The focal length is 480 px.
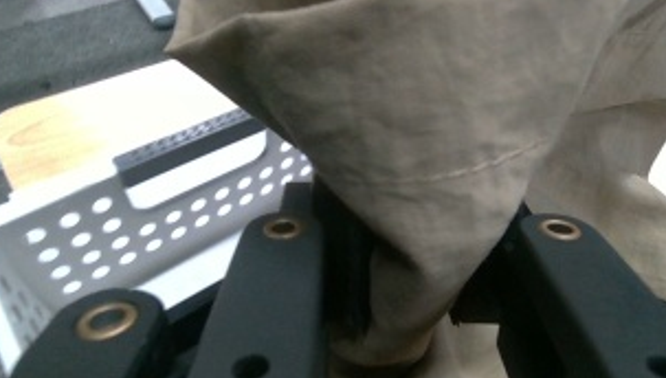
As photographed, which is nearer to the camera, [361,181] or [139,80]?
[361,181]

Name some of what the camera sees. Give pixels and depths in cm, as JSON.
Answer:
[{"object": "cloth", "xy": [423, 139], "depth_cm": 7.2}]

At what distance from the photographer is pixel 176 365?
0.226ft

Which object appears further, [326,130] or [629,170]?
[629,170]

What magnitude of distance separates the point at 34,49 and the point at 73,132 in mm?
1161

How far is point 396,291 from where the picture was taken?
0.084 meters

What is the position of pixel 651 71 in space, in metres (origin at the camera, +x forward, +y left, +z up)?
(0.098, -0.068, 0.025)

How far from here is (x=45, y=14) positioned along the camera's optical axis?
4.609ft

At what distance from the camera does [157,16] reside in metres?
1.411

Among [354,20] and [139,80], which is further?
[139,80]

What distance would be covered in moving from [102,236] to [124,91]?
0.627ft

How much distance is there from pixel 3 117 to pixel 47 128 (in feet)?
0.112

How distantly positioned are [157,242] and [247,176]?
0.203ft

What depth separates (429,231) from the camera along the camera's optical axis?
2.99 inches

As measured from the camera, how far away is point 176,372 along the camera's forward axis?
67mm

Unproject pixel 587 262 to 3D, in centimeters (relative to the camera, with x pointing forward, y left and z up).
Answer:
(7.1, -3.9, -1.1)

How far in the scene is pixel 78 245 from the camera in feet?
0.781

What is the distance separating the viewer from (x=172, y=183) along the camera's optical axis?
0.855 ft
